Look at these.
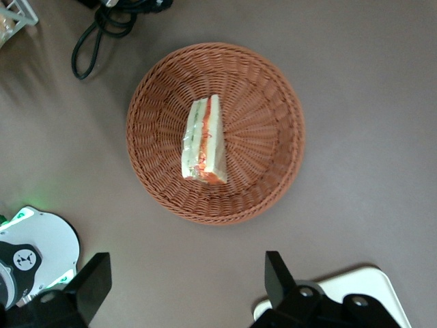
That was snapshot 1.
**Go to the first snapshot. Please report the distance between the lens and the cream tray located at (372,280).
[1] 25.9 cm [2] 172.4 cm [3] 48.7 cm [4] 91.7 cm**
3

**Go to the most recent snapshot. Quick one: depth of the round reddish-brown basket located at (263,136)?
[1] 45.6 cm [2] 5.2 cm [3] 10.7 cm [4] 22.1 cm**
1

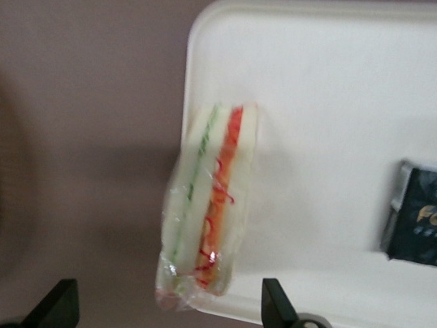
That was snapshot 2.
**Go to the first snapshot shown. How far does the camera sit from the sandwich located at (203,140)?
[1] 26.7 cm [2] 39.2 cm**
2

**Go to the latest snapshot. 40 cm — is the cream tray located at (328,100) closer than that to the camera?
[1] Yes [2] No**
1

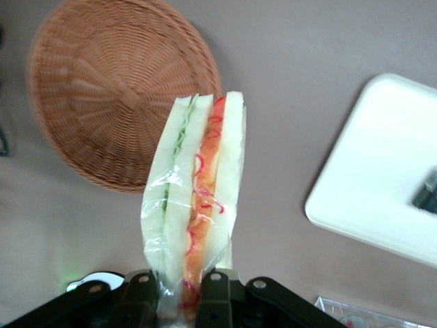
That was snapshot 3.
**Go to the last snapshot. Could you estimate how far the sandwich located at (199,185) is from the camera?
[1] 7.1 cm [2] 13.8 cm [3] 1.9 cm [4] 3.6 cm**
2

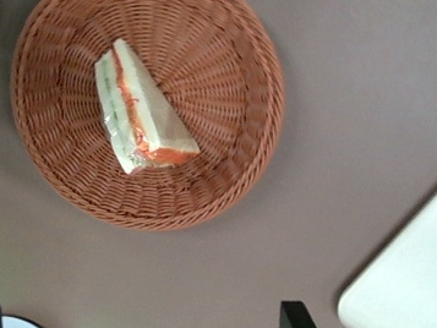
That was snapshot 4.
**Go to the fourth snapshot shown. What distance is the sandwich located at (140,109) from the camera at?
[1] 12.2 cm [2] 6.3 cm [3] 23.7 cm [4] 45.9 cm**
4

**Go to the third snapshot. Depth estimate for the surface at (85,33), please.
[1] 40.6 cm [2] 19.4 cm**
1

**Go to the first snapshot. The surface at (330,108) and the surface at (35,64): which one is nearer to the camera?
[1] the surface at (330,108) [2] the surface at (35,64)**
1

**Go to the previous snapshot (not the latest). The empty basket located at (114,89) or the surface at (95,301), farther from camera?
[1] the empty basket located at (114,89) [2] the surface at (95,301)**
1

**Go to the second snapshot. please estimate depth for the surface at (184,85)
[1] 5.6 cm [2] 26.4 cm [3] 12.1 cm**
2

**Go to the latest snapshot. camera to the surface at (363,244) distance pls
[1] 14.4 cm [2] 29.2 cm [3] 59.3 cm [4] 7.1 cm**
3

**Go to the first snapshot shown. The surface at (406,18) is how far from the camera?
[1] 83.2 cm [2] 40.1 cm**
2

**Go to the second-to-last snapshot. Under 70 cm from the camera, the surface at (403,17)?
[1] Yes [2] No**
1

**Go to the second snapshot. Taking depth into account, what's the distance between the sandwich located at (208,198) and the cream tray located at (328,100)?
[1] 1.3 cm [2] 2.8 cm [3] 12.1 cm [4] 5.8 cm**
3

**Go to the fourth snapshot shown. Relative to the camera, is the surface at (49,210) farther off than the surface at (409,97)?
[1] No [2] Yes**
2

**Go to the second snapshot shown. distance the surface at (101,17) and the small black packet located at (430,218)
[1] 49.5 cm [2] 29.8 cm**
2

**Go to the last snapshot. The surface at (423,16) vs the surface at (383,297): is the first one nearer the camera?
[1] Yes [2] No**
1

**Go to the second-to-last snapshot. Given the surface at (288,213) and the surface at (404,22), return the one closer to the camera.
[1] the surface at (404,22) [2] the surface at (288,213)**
1

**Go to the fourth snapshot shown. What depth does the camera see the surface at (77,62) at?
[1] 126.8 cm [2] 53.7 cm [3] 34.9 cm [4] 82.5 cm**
2

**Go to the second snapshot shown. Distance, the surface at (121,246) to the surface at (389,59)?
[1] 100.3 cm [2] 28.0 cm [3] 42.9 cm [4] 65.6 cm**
2

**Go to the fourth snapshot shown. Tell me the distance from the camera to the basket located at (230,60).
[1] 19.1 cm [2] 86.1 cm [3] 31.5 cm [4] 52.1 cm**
4

